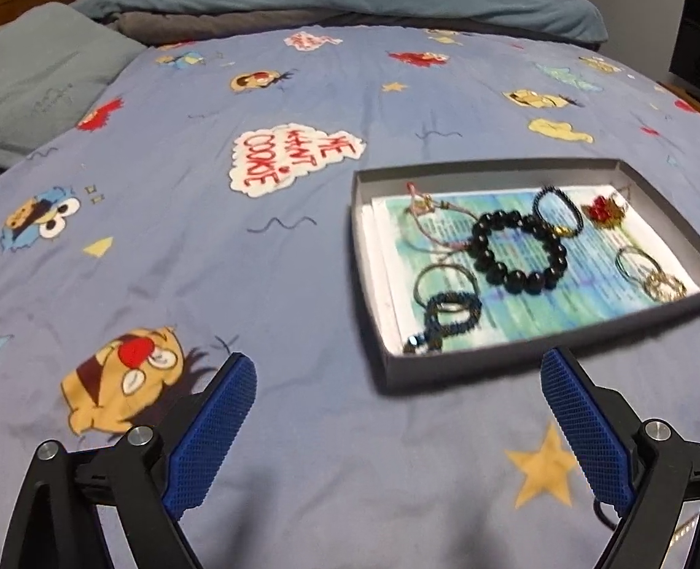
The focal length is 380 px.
extra camera distance pixel (459, 19) compared to pixel (391, 433) (centimetres) = 73
camera proximity pixel (137, 234) vs pixel (454, 356) = pixel (454, 356)
distance camera to pixel (544, 207) (centimetres) = 32
est. distance pixel (379, 552) to pixel (391, 433) (centimetres) = 7
which nearer pixel (379, 552) vs pixel (283, 304) = pixel (379, 552)
distance from pixel (544, 207) to pixel (137, 234) (centimetres) = 38
pixel (283, 304) → pixel (454, 356) length (centimetres) = 12
